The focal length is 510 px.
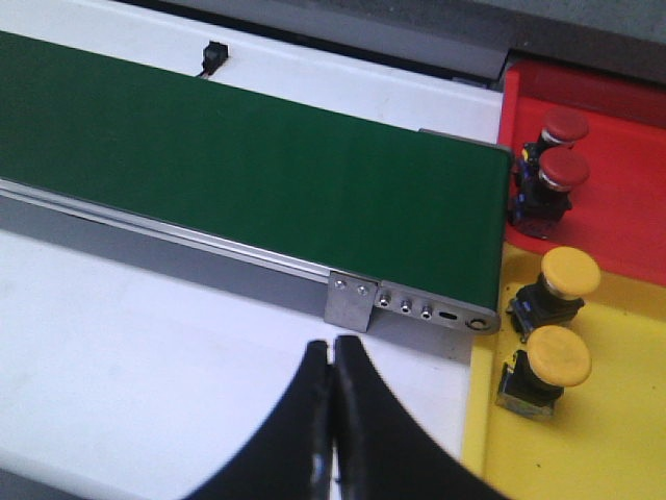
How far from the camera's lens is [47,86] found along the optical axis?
16.62 inches

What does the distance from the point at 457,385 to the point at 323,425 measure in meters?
0.311

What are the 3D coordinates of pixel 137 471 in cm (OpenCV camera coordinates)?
(-11.9, 14.5, 32.2)

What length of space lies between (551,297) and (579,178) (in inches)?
3.95

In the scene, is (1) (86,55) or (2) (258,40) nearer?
(1) (86,55)

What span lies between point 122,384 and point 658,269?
1.408 ft

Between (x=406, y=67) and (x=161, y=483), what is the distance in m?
0.471

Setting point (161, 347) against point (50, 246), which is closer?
point (161, 347)

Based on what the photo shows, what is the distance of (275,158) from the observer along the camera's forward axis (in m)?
0.389

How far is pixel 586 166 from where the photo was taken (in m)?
0.393

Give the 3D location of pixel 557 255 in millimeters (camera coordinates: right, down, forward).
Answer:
(152, 12, 345)

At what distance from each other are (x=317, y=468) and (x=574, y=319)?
387mm

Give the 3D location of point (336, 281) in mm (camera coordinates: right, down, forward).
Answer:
(5, 29, 340)

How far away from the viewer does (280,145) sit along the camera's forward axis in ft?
1.305

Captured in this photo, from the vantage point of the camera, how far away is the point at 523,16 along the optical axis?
48.2 cm

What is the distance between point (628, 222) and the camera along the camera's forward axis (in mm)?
462

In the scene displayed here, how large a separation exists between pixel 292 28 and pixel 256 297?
1.116 ft

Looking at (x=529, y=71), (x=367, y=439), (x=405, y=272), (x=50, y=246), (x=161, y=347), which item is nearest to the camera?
(x=367, y=439)

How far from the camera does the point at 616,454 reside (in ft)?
1.121

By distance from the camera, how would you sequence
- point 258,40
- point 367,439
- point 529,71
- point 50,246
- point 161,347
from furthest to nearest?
point 258,40 → point 529,71 → point 50,246 → point 161,347 → point 367,439

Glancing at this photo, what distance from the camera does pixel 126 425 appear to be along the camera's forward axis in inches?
13.27

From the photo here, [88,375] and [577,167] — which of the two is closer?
[88,375]

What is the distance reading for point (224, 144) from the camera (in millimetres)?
395
